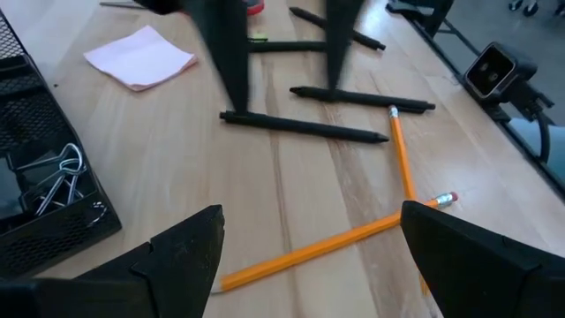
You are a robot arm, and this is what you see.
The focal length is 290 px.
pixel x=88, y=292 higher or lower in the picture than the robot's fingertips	Lower.
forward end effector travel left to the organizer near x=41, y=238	0.7in.
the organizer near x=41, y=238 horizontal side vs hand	Left.
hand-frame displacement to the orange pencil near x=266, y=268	Left: 0.8in; down: 2.2in; forward: 1.3in.
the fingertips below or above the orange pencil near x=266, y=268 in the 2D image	Above.
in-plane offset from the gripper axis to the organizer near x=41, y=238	Left: 5.0in; down: 1.0in.
